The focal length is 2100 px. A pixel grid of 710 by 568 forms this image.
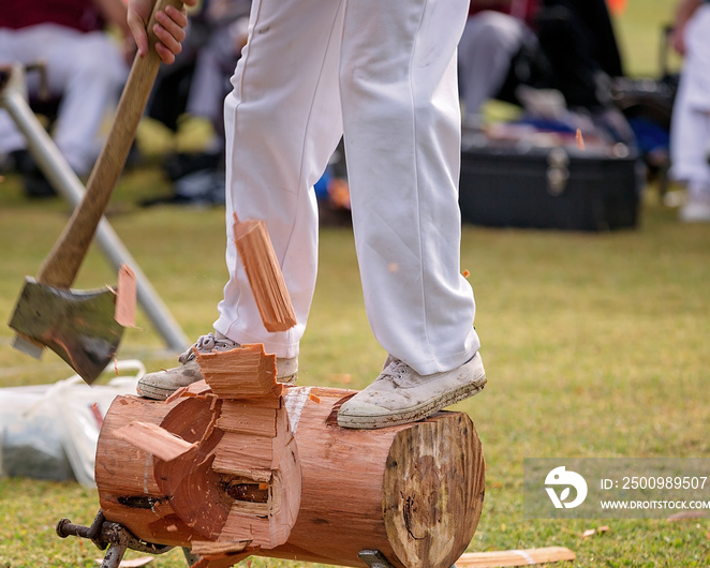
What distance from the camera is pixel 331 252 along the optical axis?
10875 mm

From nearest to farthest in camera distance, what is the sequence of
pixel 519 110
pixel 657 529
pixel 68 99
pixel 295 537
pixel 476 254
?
pixel 295 537
pixel 657 529
pixel 476 254
pixel 68 99
pixel 519 110

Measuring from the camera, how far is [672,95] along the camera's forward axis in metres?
15.0

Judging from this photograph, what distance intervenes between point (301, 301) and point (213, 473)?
54 cm

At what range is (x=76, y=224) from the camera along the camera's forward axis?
3.56 meters

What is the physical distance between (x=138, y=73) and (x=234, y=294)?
45cm

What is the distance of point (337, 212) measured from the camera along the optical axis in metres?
12.2

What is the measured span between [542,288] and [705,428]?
3.73 meters

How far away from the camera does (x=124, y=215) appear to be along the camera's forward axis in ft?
43.6

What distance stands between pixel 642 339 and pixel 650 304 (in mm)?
1098

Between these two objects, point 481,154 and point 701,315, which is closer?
point 701,315

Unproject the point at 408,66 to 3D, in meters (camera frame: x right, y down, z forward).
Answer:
(0.08, -0.34, 3.27)

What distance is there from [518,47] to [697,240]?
181 inches

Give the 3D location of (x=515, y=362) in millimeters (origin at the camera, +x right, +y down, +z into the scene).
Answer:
(530, 261, 6954)

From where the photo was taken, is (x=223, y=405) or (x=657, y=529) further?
(x=657, y=529)

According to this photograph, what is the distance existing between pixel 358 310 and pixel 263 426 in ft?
17.4

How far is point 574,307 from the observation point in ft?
28.1

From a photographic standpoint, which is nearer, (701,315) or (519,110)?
(701,315)

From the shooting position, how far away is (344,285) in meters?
9.46

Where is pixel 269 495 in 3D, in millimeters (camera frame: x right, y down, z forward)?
(-131, 325, 3221)

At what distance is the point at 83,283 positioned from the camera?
31.0ft

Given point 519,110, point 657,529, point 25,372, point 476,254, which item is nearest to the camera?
point 657,529

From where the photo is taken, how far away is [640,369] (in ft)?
22.0
